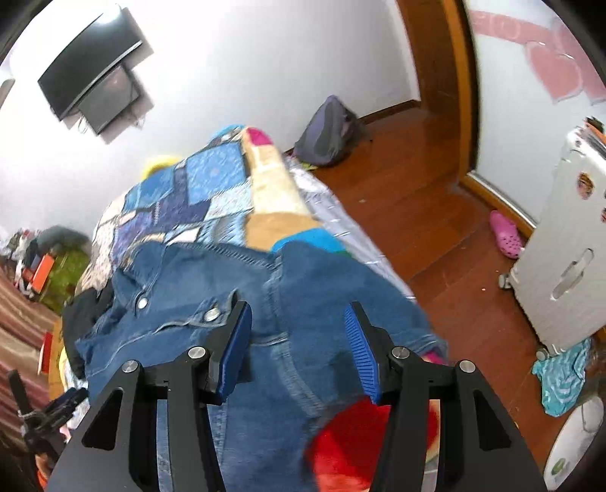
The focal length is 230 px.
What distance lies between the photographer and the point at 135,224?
2.031 feet

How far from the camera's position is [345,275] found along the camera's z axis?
0.250 metres

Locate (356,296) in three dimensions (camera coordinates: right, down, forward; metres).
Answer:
(0.061, 0.046, 0.228)

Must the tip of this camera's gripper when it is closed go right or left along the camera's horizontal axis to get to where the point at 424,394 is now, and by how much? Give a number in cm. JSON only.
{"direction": "right", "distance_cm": 3.9}

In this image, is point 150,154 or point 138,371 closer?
point 138,371

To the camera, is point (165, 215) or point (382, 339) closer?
point (382, 339)

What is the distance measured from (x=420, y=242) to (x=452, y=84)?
1280 millimetres

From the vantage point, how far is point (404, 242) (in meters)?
0.880

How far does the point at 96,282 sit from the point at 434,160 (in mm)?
1696

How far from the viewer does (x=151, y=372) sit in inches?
2.61

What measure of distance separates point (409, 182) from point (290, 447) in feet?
3.969

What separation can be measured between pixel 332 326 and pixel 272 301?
0.069 m

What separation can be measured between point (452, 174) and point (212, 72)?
4.854 ft

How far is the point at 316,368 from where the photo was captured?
185mm

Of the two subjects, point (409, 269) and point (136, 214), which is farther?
point (409, 269)

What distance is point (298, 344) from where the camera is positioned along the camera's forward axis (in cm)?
20.6

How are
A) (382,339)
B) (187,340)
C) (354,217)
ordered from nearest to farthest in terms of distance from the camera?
(382,339) < (187,340) < (354,217)

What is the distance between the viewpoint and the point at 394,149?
4.181 ft

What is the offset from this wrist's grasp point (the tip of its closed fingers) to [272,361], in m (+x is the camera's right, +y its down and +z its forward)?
(-0.023, 0.066, 0.069)

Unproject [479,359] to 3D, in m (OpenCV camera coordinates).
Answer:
(0.580, 0.343, 0.505)

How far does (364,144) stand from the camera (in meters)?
1.409

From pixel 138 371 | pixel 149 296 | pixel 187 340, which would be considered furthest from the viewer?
pixel 149 296

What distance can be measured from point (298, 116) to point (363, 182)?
694mm

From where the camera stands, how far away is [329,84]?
1.302 m

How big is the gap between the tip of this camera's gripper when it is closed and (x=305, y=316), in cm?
9.7

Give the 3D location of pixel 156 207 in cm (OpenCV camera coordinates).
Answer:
(-45.4, -14.1, 65.7)

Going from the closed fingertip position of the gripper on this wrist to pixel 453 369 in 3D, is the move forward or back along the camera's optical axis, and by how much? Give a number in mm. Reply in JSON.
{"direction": "back", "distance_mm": 65}
